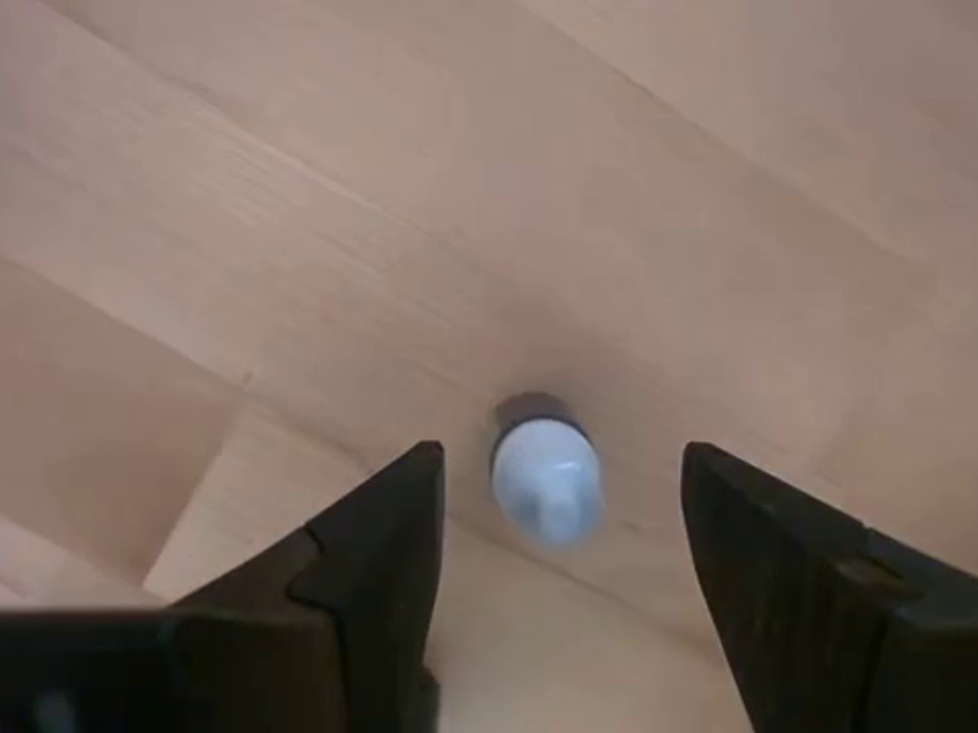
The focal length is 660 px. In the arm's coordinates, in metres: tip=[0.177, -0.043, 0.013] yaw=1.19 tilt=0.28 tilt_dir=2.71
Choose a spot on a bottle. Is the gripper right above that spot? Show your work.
Bottle: pixel (545, 457)
Going straight down, the gripper lands at: (571, 463)
Gap right in the picture: about -0.005 m
Gap up in the picture: about 0.001 m
Picture right, in the arm's axes = (cos(yaw), sin(yaw)) = (cos(1.19), sin(1.19)) = (0.372, 0.928)
Picture up, in the arm's axes = (-sin(yaw), cos(yaw)) = (-0.928, 0.372)
Move = gap right * picture right + gap up * picture up = -0.005 * (0.372, 0.928) + 0.001 * (-0.928, 0.372) = (-0.003, -0.004) m
Target = tip + move = (0.177, -0.043) + (-0.003, -0.004) = (0.174, -0.047) m
Length of the move = sqrt((-0.003)^2 + (-0.004)^2) = 0.005 m
Lined up (within 0.02 m)? 0.005 < 0.02, so yes
